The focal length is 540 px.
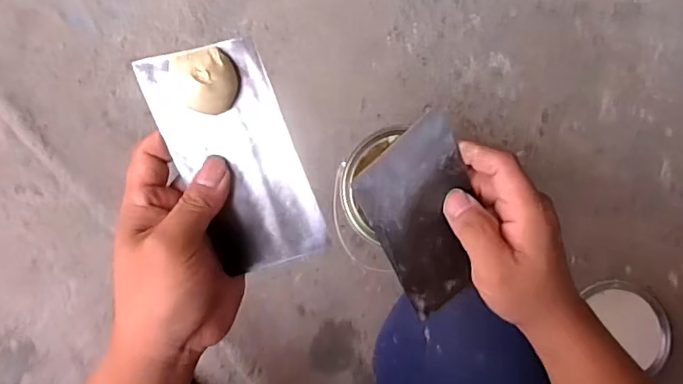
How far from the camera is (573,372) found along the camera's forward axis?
348 millimetres

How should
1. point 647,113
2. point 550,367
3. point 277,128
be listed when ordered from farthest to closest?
point 647,113
point 550,367
point 277,128

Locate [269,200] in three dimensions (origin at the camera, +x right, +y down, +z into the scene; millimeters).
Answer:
(-43, 5, 319)

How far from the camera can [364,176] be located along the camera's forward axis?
0.318 m

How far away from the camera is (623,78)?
84.9cm

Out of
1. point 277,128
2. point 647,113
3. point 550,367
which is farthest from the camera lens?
point 647,113

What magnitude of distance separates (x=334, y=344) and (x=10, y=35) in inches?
28.81

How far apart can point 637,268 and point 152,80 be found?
77.6 cm

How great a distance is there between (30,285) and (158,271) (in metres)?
0.700

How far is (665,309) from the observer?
806 millimetres

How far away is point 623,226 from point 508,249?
608mm

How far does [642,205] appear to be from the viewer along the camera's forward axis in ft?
2.717

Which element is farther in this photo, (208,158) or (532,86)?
(532,86)

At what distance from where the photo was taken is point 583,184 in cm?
83.6

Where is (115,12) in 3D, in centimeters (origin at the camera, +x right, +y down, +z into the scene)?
(-37.7, -29.8, 89.9)

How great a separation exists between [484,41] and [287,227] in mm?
653

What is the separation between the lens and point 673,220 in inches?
32.47

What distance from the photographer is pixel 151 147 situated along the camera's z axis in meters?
0.321

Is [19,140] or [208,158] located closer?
[208,158]

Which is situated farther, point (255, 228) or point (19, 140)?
point (19, 140)

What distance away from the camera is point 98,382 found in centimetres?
29.5

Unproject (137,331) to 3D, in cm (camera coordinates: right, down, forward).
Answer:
(-11.1, 7.5, 29.1)

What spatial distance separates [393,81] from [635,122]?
38.7cm
